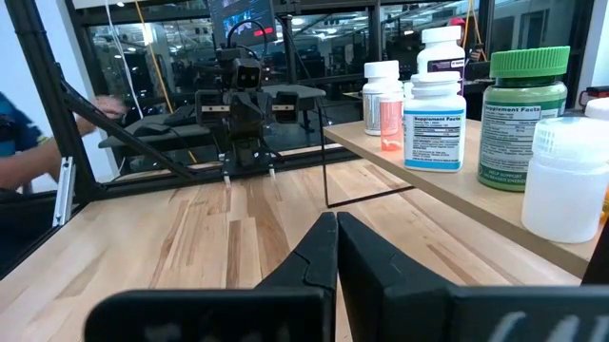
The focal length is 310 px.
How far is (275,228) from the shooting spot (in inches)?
19.49

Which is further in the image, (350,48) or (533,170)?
(350,48)

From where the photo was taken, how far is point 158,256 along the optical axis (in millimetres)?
450

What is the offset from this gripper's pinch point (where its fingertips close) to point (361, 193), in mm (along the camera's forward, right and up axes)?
(482, 85, -24)

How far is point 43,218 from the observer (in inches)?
24.31

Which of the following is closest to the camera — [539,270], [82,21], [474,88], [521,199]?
[521,199]

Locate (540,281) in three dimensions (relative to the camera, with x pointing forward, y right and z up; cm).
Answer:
(33.3, 25.0, -12.1)

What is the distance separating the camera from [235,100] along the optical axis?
553 millimetres

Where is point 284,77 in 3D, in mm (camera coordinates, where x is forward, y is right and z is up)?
(1626, -138, 495)

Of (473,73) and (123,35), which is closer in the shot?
(473,73)

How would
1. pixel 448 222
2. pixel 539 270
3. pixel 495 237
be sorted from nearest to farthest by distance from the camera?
pixel 539 270, pixel 495 237, pixel 448 222

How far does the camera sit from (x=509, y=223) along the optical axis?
18.7cm

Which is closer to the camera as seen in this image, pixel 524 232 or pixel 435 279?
pixel 435 279

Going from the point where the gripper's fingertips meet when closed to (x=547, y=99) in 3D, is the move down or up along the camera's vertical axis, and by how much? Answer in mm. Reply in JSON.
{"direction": "up", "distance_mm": 64}

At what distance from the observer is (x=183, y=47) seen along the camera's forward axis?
3.303m

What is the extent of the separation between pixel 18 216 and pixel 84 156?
175mm

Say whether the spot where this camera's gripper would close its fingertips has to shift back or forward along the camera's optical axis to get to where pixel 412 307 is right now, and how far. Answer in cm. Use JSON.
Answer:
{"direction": "back", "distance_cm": 6.3}

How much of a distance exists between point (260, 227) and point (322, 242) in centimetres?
43.9

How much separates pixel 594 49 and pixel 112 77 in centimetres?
565.4

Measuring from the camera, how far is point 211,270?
16.01 inches

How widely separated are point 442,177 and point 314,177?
0.447 m

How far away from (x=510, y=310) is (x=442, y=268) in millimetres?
372

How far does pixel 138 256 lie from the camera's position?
0.452 meters

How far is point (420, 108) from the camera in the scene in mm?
259

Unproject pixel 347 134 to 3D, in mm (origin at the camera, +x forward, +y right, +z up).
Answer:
(437, 52, 52)

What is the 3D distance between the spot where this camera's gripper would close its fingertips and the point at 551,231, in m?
0.135
